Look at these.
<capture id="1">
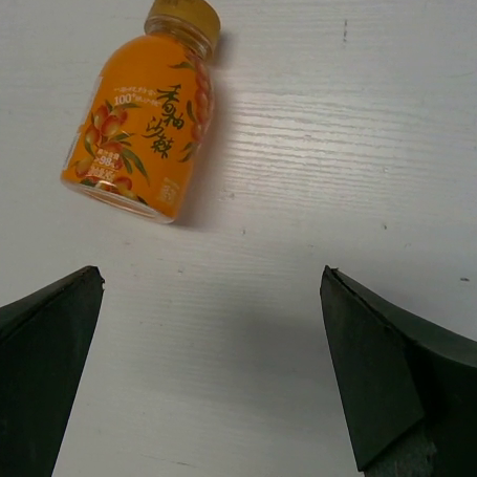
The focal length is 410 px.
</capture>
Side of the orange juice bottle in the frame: left.
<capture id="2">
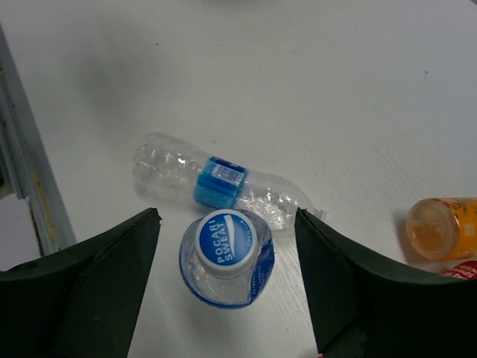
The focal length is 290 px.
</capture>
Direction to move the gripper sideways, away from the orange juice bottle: left.
